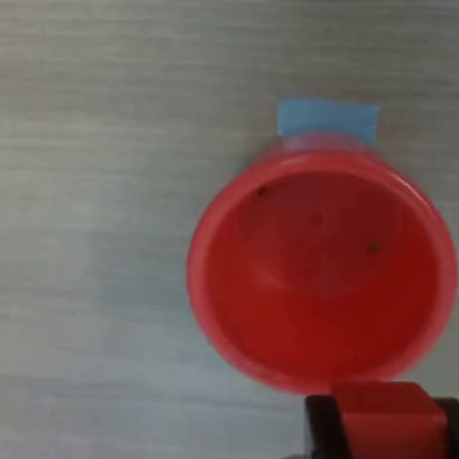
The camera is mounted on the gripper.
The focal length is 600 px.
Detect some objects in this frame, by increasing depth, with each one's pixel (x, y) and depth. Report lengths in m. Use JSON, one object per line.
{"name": "blue tape piece", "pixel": [296, 116], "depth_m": 0.270}
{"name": "red plastic cup", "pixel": [320, 265], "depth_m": 0.284}

